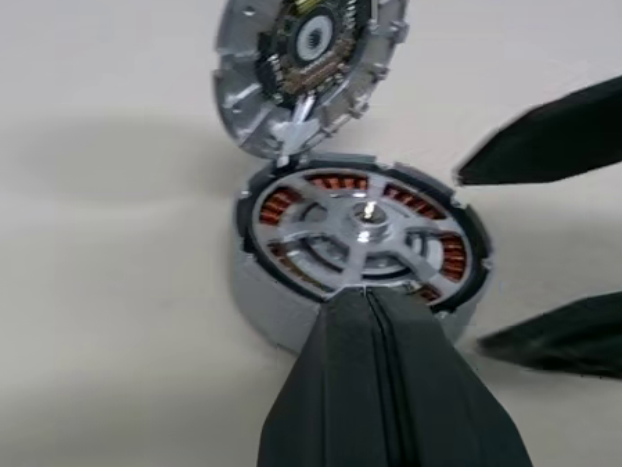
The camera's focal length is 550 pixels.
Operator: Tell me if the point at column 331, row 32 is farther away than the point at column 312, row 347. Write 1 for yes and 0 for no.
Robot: 1
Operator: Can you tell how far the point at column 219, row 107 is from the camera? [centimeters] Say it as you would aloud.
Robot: eighteen centimetres
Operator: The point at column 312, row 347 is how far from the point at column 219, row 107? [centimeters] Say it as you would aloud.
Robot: twelve centimetres
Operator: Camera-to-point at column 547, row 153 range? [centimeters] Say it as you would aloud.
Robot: eighteen centimetres
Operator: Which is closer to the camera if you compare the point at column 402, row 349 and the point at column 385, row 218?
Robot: the point at column 402, row 349
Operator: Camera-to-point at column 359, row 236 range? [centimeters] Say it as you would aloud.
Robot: nineteen centimetres
